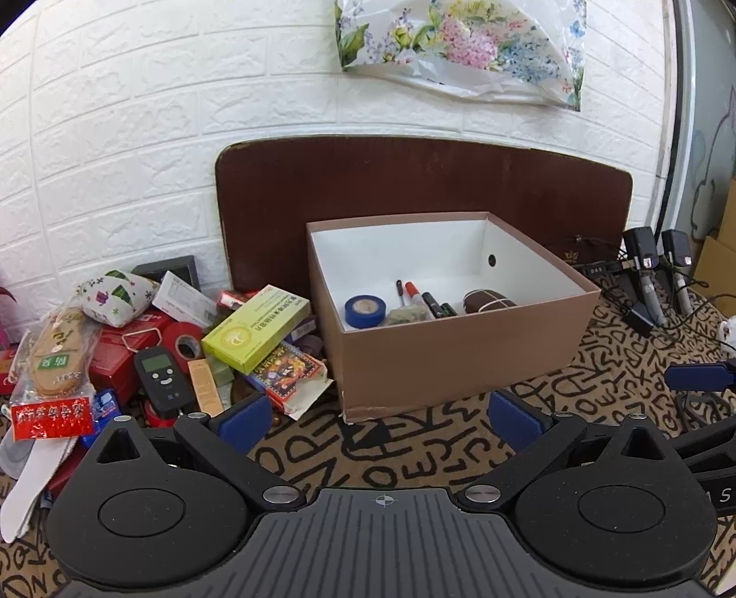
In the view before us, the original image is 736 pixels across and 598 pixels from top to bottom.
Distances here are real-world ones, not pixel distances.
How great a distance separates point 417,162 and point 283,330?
318 mm

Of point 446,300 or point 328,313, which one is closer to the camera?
point 328,313

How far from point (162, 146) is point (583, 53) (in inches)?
28.93

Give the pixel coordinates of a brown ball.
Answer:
(490,301)

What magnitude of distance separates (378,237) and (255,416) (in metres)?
0.432

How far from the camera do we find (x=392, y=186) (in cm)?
49.6

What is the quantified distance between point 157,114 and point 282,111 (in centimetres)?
18.4

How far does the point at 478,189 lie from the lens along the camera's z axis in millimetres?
538

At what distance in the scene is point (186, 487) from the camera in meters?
0.057

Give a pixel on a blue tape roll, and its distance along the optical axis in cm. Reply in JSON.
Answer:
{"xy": [366, 311], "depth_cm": 48.3}

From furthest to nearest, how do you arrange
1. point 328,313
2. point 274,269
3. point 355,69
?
1. point 274,269
2. point 355,69
3. point 328,313

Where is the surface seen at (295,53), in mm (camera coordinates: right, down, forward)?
(-120, -357, 364)

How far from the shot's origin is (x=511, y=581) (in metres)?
0.037

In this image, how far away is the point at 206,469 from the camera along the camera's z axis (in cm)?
7.2

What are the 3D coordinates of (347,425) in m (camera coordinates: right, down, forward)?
(-0.035, 0.116, 0.339)

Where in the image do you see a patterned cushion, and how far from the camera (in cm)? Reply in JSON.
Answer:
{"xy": [117, 295], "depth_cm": 34.4}

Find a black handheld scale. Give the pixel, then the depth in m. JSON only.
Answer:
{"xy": [159, 375], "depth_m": 0.301}

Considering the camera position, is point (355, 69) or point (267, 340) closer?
point (267, 340)

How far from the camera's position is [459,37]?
0.370 meters

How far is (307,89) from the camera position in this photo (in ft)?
1.311

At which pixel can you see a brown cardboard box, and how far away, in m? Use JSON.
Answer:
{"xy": [451, 359], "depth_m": 0.325}

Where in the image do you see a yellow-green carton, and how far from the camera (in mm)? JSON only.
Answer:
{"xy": [255, 327], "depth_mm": 366}

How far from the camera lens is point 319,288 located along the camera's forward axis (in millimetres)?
397
